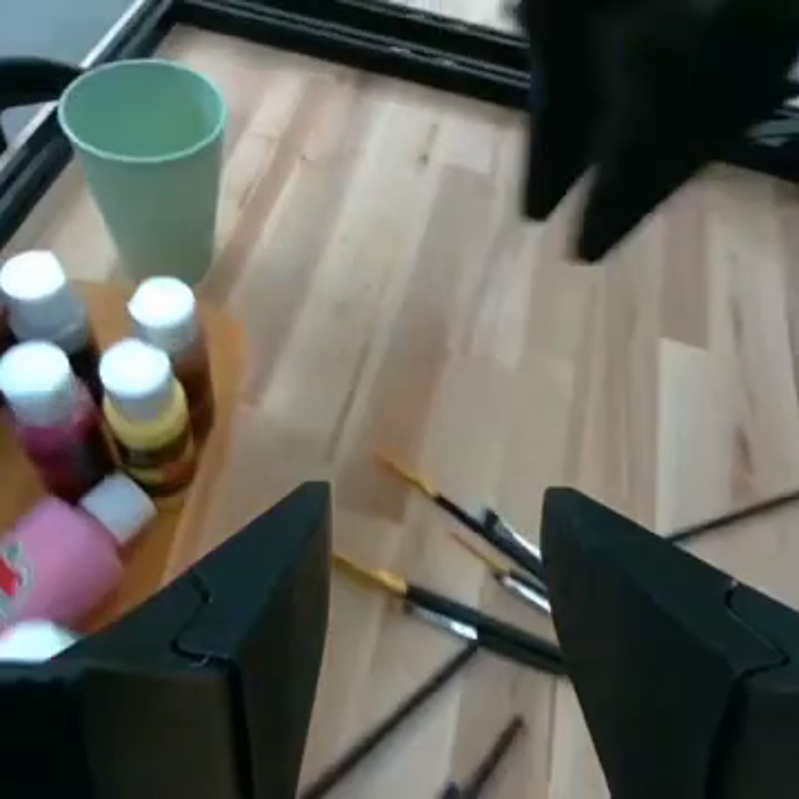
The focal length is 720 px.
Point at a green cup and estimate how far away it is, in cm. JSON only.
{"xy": [152, 165], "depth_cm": 34.2}
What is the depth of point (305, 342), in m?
0.425
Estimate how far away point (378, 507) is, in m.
0.373
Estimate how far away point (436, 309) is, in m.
0.452
